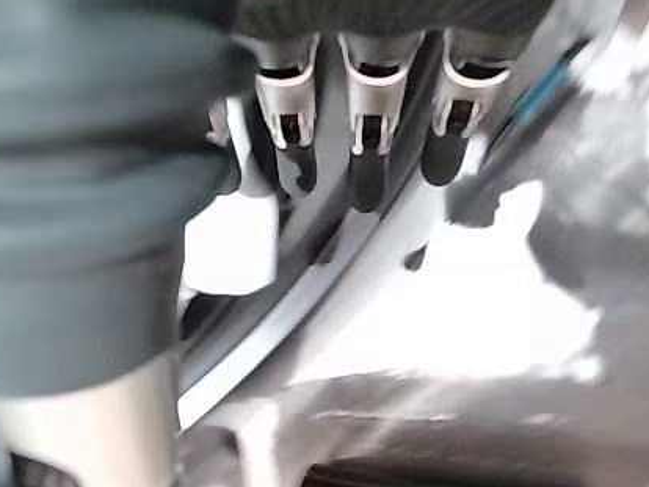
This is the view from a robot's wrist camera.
### Can you see whether the surface at 389,113 or the surface at 218,41 is farther from the camera? Return JSON.
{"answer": "surface at 389,113"}

### Give the 3D distance separating the surface at 218,41 and the surface at 566,400. [cm] Return JSON.
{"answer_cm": 52.6}

### If I'm looking through this camera, how far away is the surface at 57,260, in cm? Return JSON.
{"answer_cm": 5.4}

### Compute the norm of the vector from the surface at 549,265 to the surface at 389,113. [cm] Return JSON.
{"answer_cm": 40.6}

